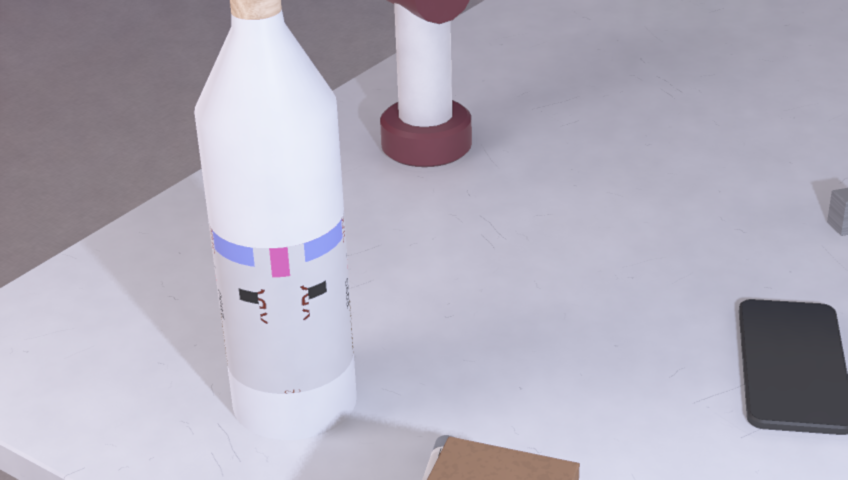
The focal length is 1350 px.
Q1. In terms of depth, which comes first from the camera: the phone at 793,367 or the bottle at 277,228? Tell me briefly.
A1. the bottle

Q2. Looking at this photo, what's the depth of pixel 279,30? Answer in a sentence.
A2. Its depth is about 80.7 cm.

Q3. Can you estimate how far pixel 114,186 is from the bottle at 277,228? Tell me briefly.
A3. About 190.3 cm.

